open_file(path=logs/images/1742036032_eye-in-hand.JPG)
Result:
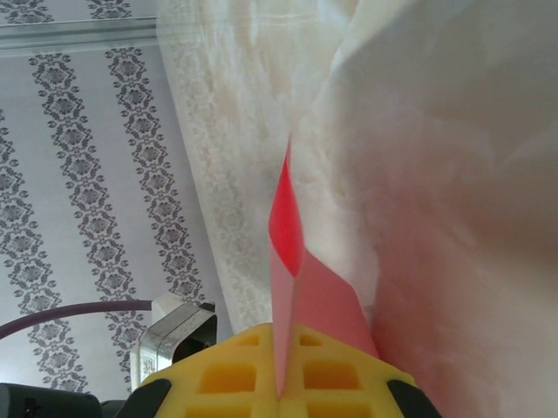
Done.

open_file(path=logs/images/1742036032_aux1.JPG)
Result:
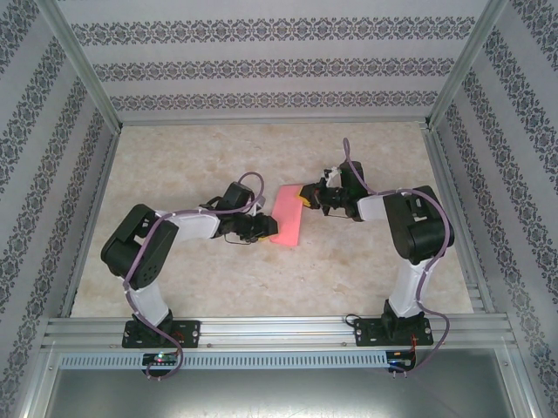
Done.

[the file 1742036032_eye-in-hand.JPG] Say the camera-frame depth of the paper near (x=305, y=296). That's 14.2cm.
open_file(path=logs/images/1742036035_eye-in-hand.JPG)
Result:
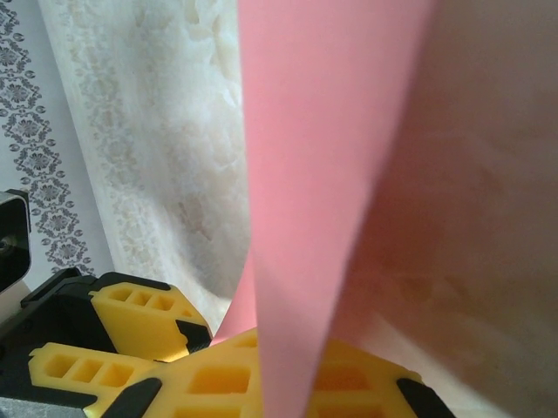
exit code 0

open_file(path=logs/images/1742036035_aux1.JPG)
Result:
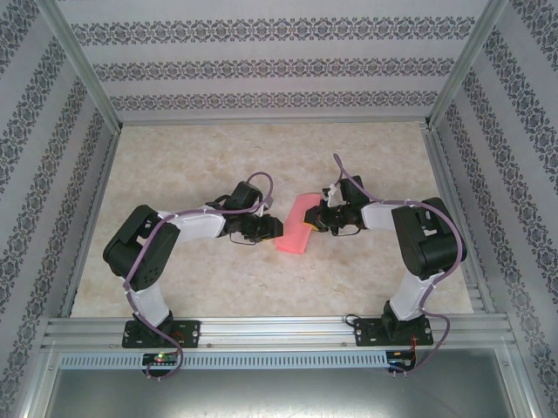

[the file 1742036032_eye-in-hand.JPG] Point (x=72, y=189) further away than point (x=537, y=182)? Yes.
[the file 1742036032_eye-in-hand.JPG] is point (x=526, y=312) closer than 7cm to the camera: No.
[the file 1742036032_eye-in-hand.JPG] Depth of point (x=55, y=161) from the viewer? 65.6cm.
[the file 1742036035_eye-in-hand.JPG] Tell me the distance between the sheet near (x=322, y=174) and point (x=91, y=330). Approximately 15.6cm.
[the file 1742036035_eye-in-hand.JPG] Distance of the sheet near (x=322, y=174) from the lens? Approximately 10.0cm.
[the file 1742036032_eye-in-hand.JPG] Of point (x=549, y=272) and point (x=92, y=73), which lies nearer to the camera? point (x=549, y=272)
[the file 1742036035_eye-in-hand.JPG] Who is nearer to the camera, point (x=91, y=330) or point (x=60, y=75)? Closer: point (x=91, y=330)
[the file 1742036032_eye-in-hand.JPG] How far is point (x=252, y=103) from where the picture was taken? About 25.2cm.
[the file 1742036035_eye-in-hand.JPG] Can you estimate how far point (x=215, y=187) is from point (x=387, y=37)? ~11.6cm
